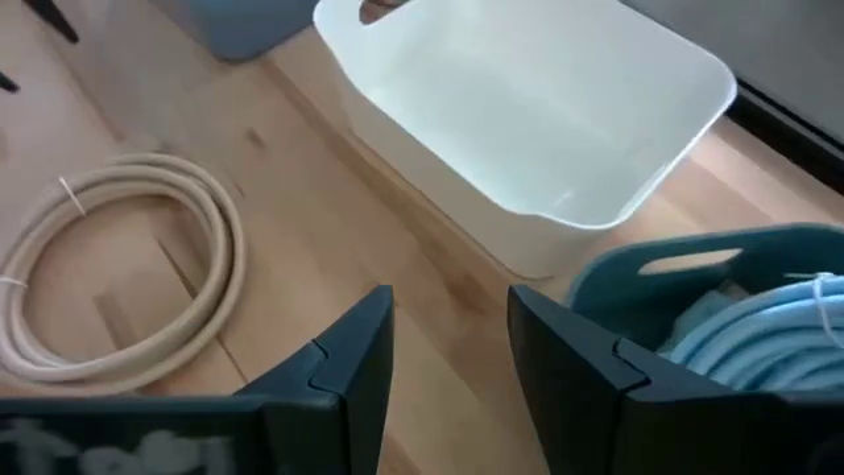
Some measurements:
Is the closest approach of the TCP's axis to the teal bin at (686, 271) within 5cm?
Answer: nope
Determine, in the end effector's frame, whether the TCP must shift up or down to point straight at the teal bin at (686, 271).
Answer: In the gripper's own frame, the vertical direction toward the teal bin at (686, 271) is down.
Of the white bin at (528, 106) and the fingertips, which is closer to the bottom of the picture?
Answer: The fingertips are nearer the bottom of the picture than the white bin at (528, 106).
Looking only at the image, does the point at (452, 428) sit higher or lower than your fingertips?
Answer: In the image, the point at (452, 428) appears lower than the fingertips.
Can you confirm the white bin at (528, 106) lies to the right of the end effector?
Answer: yep
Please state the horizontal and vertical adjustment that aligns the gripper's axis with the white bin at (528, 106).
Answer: The gripper should go 6.7cm to the right and 3.4cm up.
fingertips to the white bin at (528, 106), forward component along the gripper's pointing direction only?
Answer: 22.4cm from the fingertips.
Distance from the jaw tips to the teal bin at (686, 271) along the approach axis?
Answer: 8.6cm ahead.
